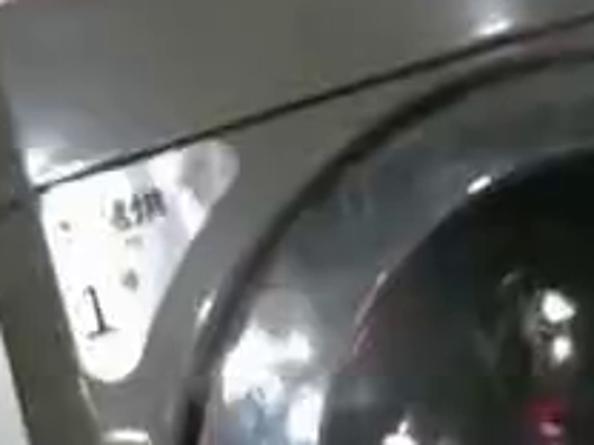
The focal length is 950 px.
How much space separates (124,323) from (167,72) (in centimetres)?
16.6

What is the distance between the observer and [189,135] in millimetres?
615

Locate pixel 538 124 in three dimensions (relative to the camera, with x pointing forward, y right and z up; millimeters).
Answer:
(577, 151, 61)

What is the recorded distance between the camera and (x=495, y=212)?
567 mm

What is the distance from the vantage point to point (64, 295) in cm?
58.9

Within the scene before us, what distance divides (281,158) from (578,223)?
0.192 meters

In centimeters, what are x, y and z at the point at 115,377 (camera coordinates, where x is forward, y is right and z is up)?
(57.1, -10.5, -9.2)

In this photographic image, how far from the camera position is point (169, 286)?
1.921 feet

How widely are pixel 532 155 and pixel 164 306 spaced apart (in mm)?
242

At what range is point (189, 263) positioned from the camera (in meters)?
0.589

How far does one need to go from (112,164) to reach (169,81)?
0.066 m

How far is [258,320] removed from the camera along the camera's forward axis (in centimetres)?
55.7

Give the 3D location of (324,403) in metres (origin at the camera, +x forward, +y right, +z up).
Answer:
(0.524, 0.016, -0.101)

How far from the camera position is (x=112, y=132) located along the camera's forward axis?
24.39 inches

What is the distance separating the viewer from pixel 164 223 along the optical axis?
0.598 metres

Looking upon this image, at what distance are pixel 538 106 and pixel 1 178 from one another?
33.8 centimetres

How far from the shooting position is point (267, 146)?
0.610 metres
